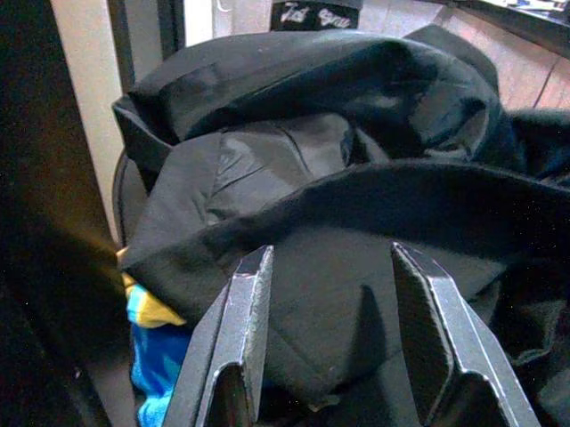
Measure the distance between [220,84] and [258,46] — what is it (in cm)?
3.7

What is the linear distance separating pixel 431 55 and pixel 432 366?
0.147 m

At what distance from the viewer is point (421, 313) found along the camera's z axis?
0.272 ft

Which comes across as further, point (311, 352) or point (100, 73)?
point (100, 73)

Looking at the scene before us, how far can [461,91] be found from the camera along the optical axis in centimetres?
16.2

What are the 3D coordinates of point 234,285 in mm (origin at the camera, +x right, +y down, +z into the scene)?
(-13, 17, 85)

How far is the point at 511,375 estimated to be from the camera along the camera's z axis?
0.065 m

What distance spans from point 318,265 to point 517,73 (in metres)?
1.046

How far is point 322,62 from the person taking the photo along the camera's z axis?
0.183 metres

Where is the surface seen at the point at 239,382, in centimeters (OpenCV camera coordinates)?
(-0.9, 3.3, 6.9)

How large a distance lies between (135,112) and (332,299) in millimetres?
170

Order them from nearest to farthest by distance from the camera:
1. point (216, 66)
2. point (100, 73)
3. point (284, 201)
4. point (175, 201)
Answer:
point (284, 201) → point (175, 201) → point (216, 66) → point (100, 73)

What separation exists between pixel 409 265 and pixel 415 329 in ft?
0.054

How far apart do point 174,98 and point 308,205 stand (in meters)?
0.117

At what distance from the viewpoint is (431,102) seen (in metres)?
0.170

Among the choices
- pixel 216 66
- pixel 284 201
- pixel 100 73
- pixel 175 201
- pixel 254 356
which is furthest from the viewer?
pixel 100 73

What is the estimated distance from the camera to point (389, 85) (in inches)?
7.11

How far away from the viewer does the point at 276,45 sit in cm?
20.6

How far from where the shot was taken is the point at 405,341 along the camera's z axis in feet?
0.301

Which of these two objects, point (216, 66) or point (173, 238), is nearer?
point (173, 238)

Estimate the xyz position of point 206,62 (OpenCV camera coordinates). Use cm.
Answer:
(-4.9, -9.0, 21.6)

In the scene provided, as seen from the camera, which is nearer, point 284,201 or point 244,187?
point 284,201

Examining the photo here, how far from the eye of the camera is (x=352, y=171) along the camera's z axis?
0.410 ft
